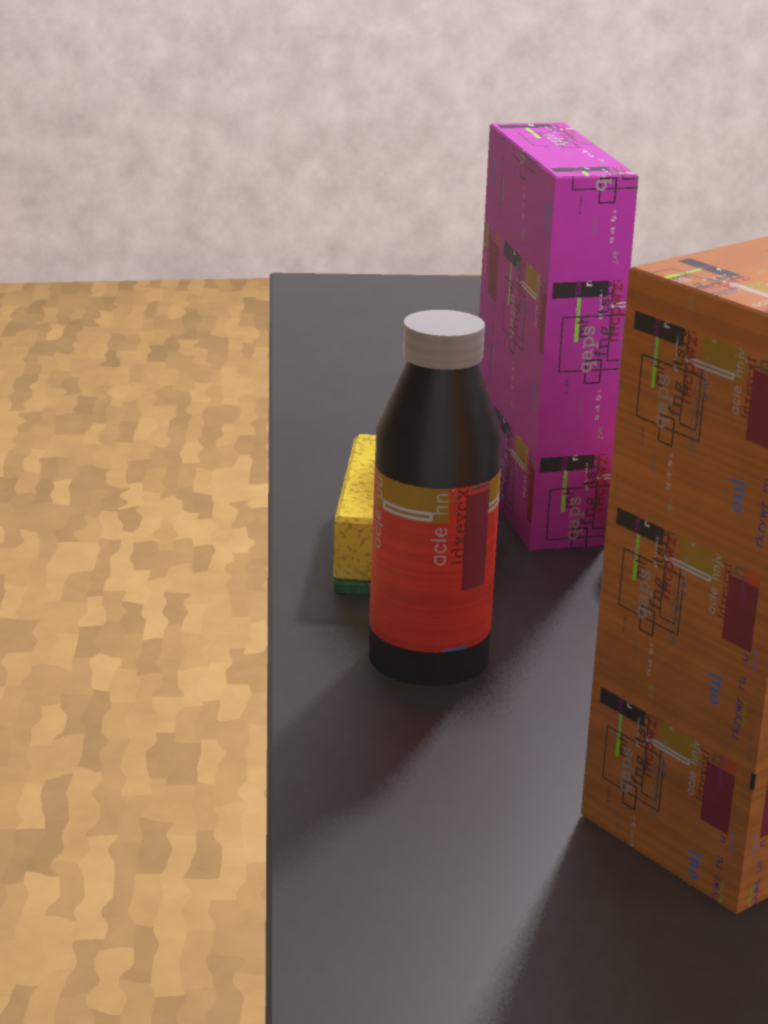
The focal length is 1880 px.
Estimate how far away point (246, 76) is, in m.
3.388
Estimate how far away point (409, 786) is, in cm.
66.8
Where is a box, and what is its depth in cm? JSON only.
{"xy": [555, 324], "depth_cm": 80.5}
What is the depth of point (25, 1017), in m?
1.607
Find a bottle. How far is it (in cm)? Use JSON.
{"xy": [435, 507], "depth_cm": 70.2}
